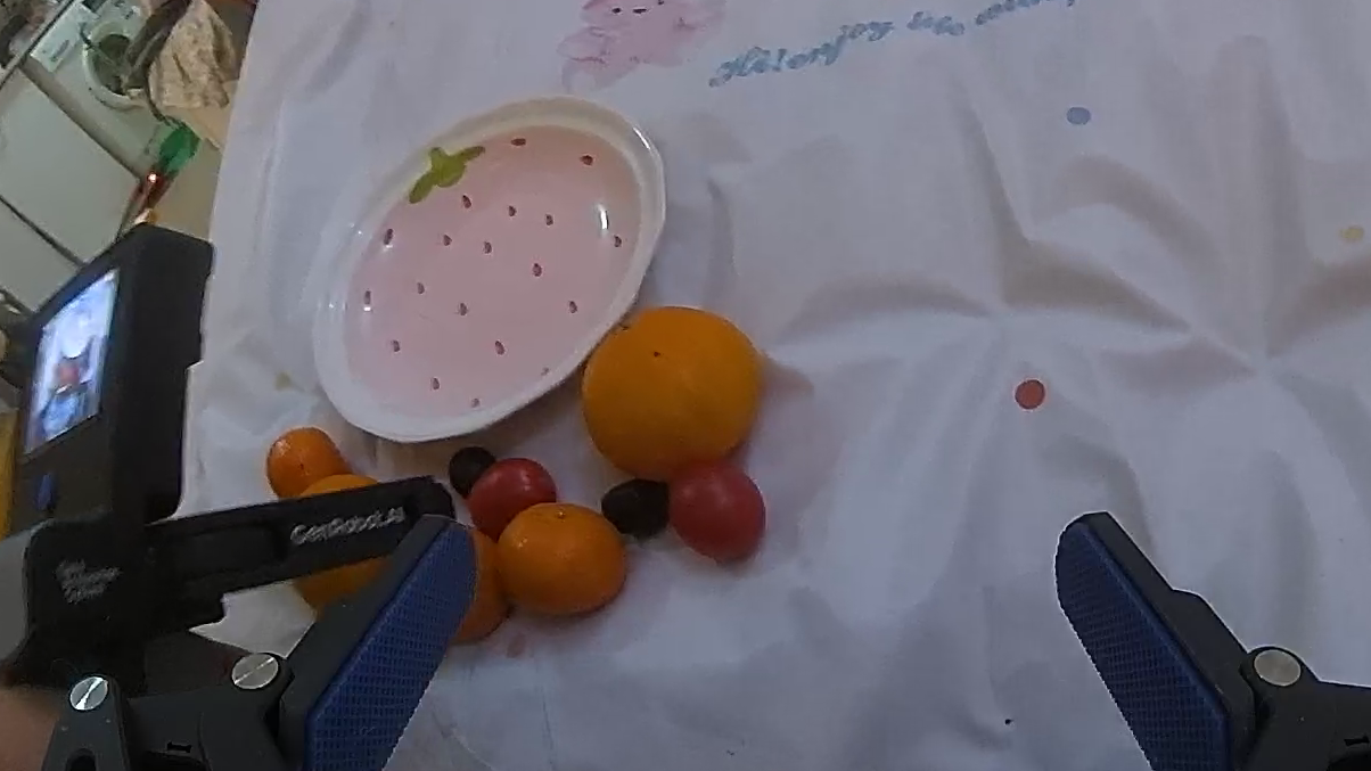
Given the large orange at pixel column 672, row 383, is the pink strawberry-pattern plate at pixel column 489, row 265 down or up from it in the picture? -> up
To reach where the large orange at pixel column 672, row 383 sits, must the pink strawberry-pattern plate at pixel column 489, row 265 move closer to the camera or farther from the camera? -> closer
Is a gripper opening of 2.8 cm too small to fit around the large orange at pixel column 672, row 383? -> yes
